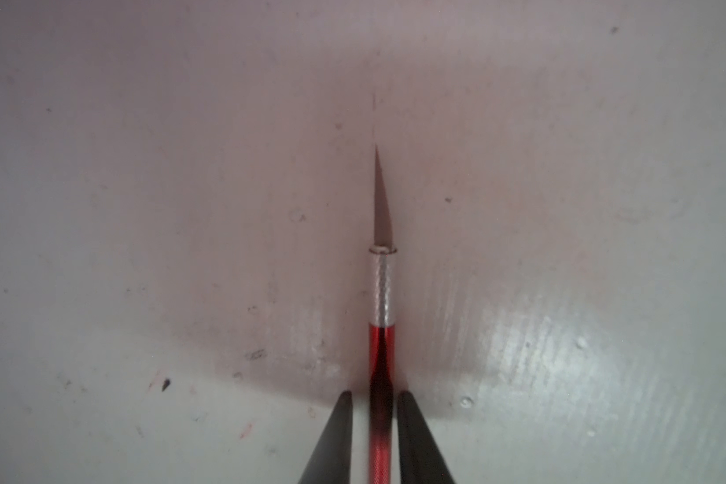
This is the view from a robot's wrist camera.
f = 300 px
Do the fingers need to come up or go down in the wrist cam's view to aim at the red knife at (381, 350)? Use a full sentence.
To face the red knife at (381, 350) head-on, the arm should shift in its camera frame up.
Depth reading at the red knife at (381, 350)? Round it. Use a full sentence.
From the lens, the red knife at (381, 350) is about 4 inches away.
